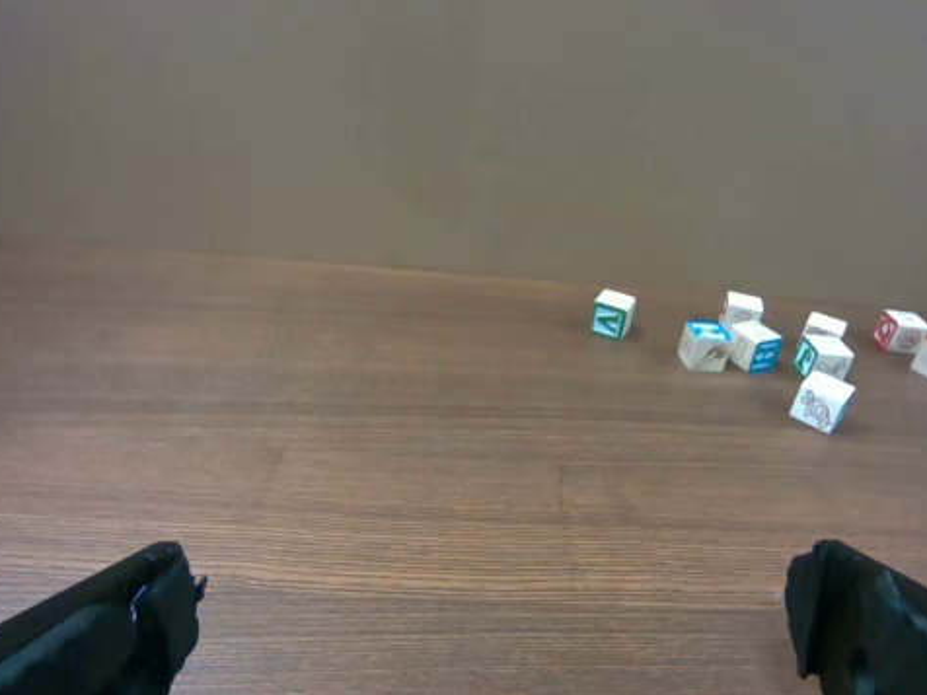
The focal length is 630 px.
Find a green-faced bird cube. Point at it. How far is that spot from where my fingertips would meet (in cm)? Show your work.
Where the fingertips would meet: pixel (495, 574), depth ≈ 9.5 cm
Green-faced bird cube: pixel (705, 341), depth ≈ 49.8 cm
Ahead = object depth − fingertip depth = 49.8 − 9.5 = 40.3 cm
Right of the fingertips ≈ 16.1 cm
Down from the fingertips ≈ -4.1 cm
Total distance = √(ahead² + right² + down²) = √(40.3² + 16.1² + (-4.1)²) = 43.6 cm
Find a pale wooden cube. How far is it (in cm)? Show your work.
Pixel: (822, 400)
Edge pixels: (812, 425), (832, 378)
Size in pixels = √((832 − 812)² + (425 − 378)²) = 51 px
Actual size ≈ 3.6 cm
Depth = focal length × actual size ÷ size in pixels = 630 × 3.6 ÷ 51 = 44.5 cm
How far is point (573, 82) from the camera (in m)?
0.543
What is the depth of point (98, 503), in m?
0.321
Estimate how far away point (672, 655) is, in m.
0.282
